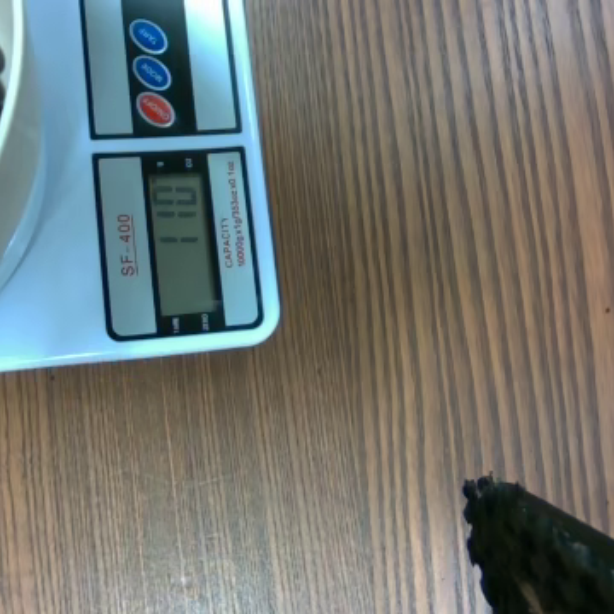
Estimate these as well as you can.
The scale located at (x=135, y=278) lies ahead of the gripper tips, along the gripper axis, by 11.2 cm.
Aligning the TCP with the scale requires a shift to the left.
